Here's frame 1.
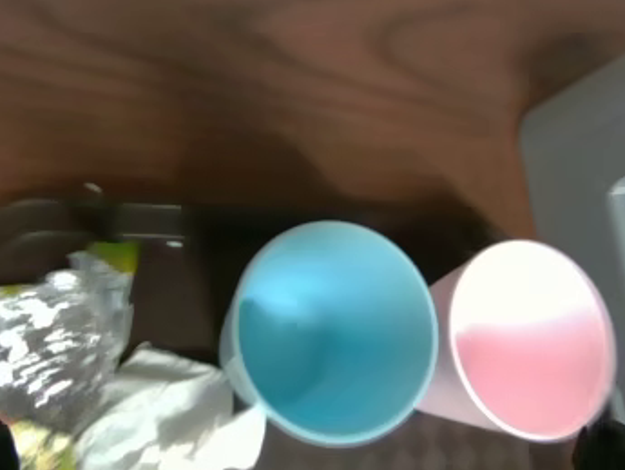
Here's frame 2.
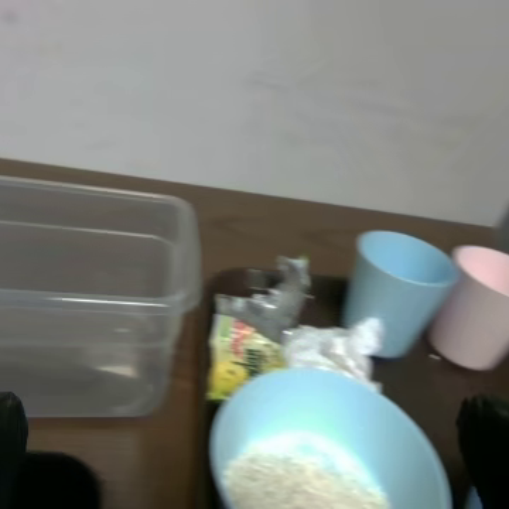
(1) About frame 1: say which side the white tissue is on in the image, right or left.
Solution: Left.
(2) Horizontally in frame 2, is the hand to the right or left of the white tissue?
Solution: Left.
